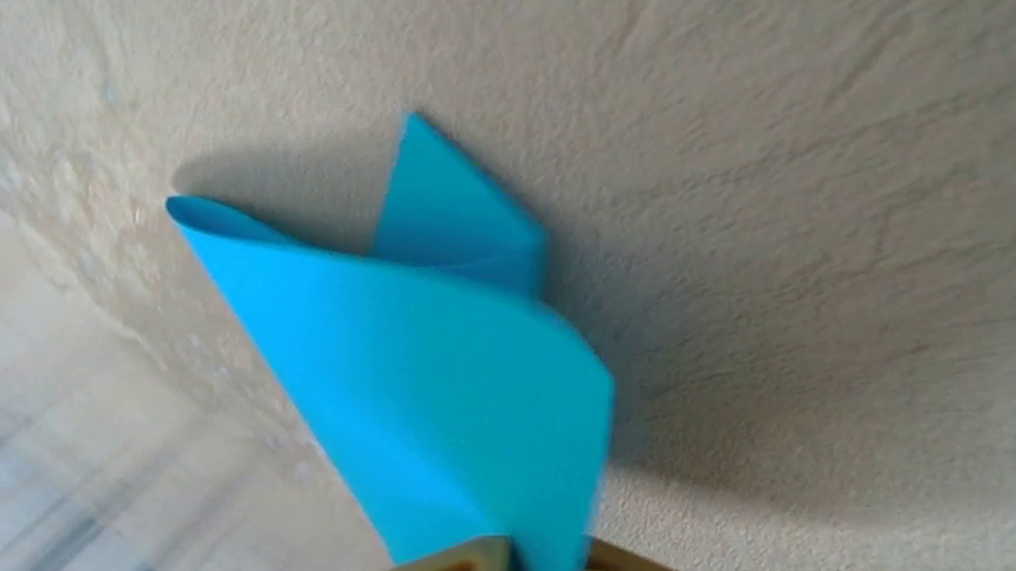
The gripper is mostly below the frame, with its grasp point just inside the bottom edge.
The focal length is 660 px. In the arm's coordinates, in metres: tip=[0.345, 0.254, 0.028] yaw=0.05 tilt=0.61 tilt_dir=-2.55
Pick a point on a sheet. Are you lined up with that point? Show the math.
Sheet: at (445, 397)
Going straight down, the gripper lands at: (582, 477)
Offset right in the picture ≈ -0.017 m
Offset up in the picture ≈ 0.019 m
Picture right, in the arm's axes = (cos(yaw), sin(yaw)) = (cos(0.05), sin(0.05)) = (0.999, 0.050)
Picture up, in the arm's axes = (-sin(yaw), cos(yaw)) = (-0.050, 0.999)
Move = offset right · picture right + offset up · picture up = -0.017 · (0.999, 0.050) + 0.019 · (-0.050, 0.999) = (-0.018, 0.018) m
Target = tip + move = (0.345, 0.254) + (-0.018, 0.018) = (0.327, 0.272) m
Distance to move = √((-0.018)² + 0.018²) = 0.025 m
Lined up (within 0.02 m)? 0.025 ≥ 0.02, so no
